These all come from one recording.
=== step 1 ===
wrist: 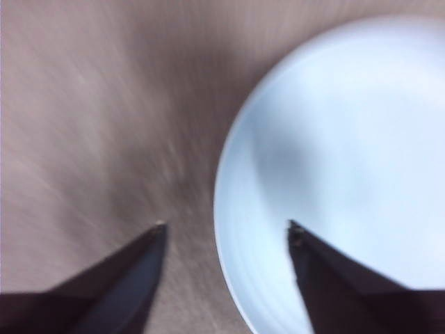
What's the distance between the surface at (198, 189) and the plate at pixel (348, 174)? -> About 3.8 inches.
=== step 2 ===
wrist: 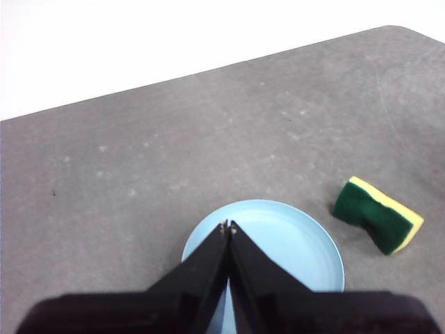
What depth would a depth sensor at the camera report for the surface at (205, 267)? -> About 3.6 inches.
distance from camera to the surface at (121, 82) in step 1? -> About 8.4 inches.
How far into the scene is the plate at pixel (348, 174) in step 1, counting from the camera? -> About 7.9 inches.
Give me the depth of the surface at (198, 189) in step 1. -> About 8.1 inches.
